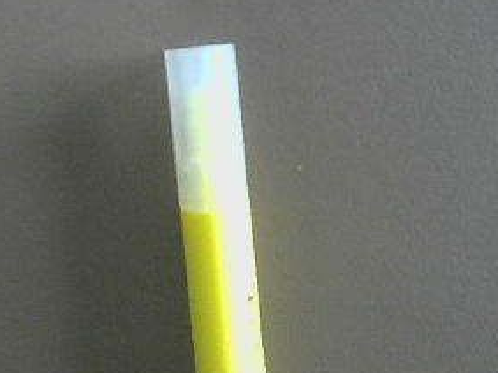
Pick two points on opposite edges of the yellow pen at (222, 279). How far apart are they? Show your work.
Actual span ≈ 1.5 cm
Endpoints: (188, 283), (256, 276)
Span in pixels = √((256 − 188)² + (283 − 276)²) = 68 px
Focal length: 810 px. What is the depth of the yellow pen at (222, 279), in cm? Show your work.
Distance from the camera = focal length × actual span / span in pixels = 810 × 1.5 / 68 = 17.9 cm
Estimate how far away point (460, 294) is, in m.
0.191
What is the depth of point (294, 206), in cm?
18.8
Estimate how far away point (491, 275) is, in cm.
19.1
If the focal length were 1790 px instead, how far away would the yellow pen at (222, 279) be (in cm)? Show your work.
Distance from the camera = focal length × actual span / span in pixels = 1790 × 1.5 / 68 = 39.5 cm
